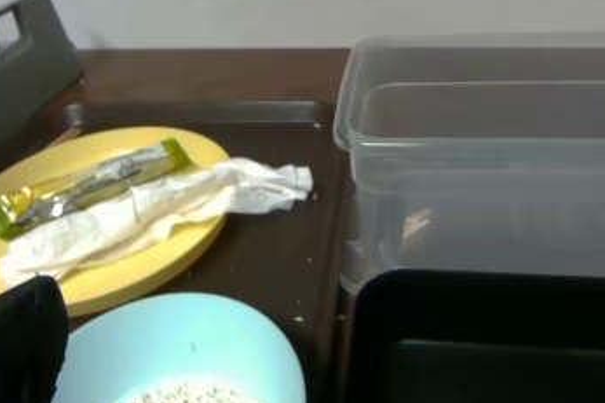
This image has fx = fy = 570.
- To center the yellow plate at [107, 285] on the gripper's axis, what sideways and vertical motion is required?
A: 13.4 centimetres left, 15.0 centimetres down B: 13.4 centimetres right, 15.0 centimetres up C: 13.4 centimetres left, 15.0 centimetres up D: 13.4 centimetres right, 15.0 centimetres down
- A: 13.4 centimetres left, 15.0 centimetres down
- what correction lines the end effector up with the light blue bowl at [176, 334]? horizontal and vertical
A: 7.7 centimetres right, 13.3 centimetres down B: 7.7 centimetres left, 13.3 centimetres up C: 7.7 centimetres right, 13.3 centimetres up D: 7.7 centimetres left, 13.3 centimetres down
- D: 7.7 centimetres left, 13.3 centimetres down
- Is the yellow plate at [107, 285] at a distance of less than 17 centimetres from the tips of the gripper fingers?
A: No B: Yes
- A: No
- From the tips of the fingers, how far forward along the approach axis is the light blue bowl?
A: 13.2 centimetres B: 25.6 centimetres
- A: 13.2 centimetres
